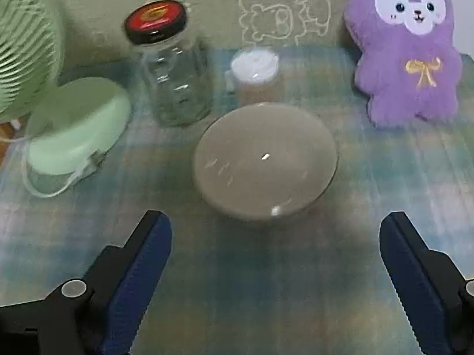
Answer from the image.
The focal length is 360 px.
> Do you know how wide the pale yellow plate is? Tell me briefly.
Probably around 126 millimeters.
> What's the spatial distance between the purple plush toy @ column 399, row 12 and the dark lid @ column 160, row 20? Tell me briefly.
Best guess: 258 millimeters.
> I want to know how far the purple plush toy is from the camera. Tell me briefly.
Estimated at 362 millimeters.
